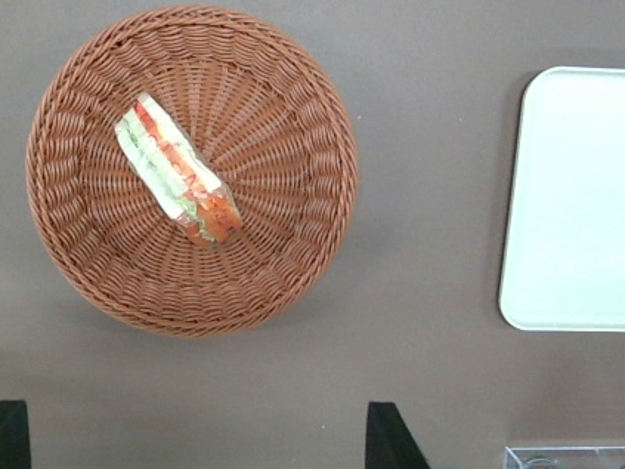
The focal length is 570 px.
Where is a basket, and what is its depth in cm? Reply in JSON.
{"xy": [284, 249], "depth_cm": 55.9}
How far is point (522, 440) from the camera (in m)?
0.627
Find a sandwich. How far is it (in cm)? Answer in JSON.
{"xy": [176, 169], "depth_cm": 45.0}
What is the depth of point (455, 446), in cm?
62.6
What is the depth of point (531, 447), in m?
0.629
